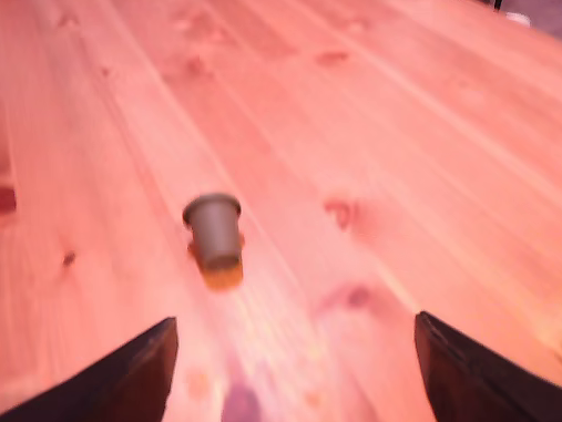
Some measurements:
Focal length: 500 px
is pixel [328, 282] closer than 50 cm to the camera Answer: yes
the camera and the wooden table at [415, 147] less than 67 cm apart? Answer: yes
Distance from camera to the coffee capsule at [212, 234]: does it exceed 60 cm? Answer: no
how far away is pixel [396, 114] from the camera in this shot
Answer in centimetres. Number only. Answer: 41.3
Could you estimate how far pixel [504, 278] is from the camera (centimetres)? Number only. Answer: 28.7
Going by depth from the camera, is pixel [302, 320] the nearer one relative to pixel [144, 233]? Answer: yes
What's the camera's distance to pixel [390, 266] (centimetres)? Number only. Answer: 29.6
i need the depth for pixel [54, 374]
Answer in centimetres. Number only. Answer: 25.2
